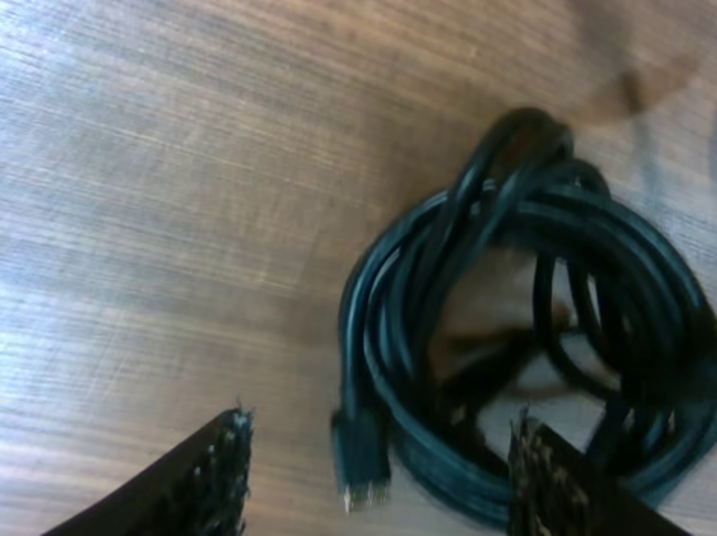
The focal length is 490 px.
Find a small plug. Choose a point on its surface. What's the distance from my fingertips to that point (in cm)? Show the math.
Where the fingertips would meet: at (383, 438), depth ≈ 9.5 cm
Small plug: at (361, 461), depth ≈ 13.4 cm
Forward = object depth - fingertip depth = 13.4 - 9.5 = 3.9 cm
Right of the fingertips ≈ -0.6 cm
Down from the fingertips ≈ 2.0 cm
Straight-line distance = √(forward² + right² + down²) = √(3.9² + (-0.6)² + 2.0²) = 4.4 cm
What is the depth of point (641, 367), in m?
0.138
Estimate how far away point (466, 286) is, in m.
0.161
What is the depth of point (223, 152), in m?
0.132
